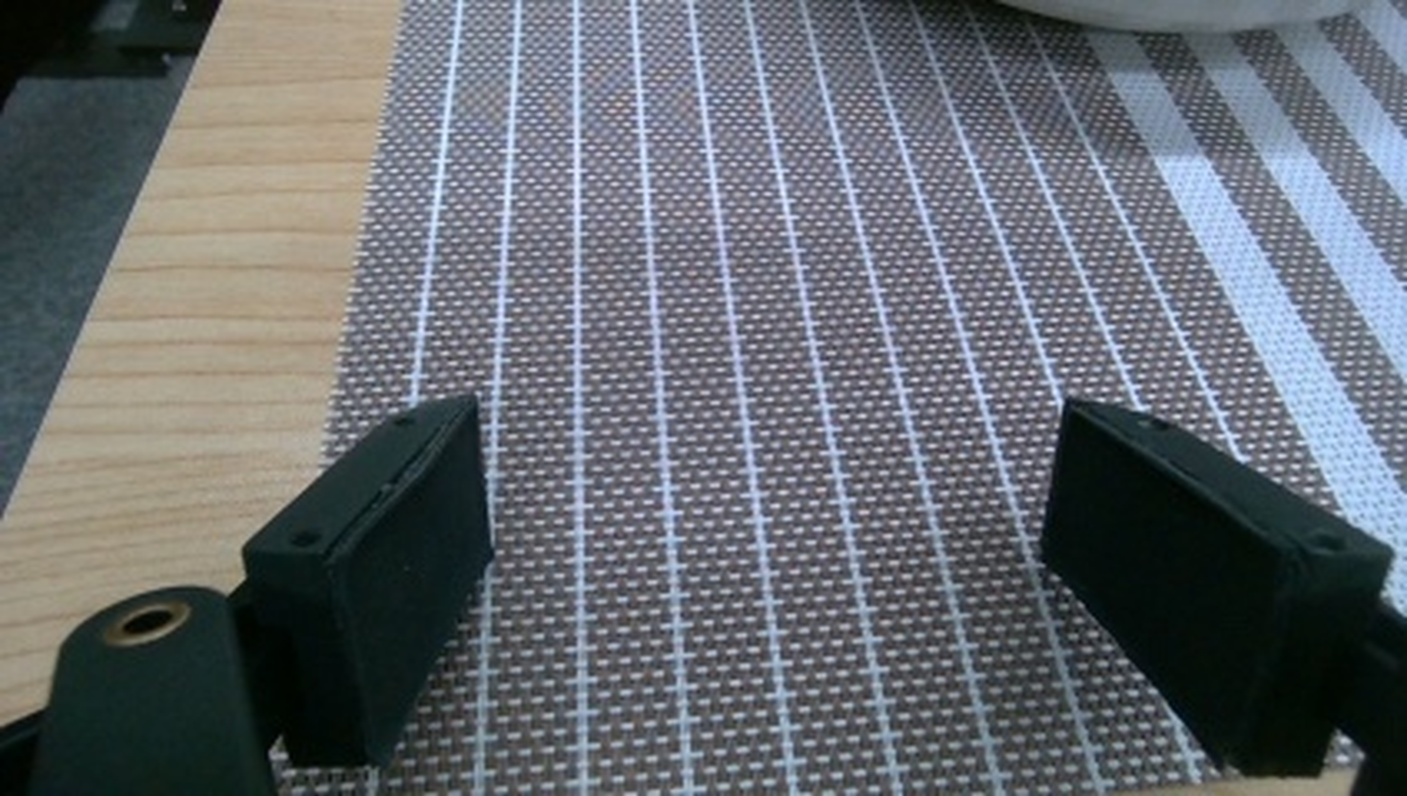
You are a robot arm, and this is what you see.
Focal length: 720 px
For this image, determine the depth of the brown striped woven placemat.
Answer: 120 millimeters, roughly.
